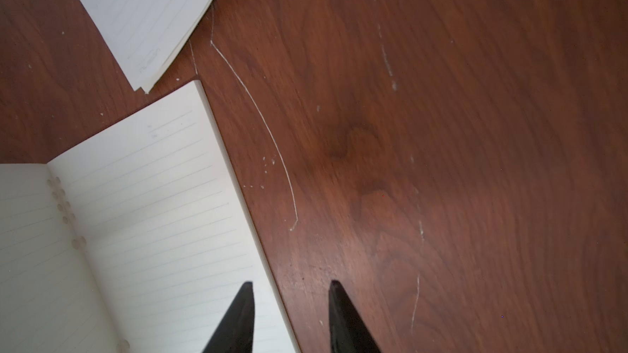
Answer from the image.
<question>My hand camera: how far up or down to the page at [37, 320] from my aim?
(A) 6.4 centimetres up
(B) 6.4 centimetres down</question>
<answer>(B) 6.4 centimetres down</answer>
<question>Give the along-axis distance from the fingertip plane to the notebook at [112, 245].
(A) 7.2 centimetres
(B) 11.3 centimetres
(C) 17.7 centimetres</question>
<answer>(A) 7.2 centimetres</answer>
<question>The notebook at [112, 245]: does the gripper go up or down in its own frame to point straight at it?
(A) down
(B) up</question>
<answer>(A) down</answer>
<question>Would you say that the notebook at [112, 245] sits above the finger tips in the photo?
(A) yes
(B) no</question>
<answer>(A) yes</answer>
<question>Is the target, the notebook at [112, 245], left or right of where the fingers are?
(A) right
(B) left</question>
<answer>(B) left</answer>
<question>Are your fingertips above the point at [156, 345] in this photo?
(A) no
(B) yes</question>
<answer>(B) yes</answer>
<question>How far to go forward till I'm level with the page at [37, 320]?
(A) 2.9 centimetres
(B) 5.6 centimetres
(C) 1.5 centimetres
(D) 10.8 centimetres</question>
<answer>(A) 2.9 centimetres</answer>
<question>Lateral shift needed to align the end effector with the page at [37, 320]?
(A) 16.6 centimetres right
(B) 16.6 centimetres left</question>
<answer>(B) 16.6 centimetres left</answer>
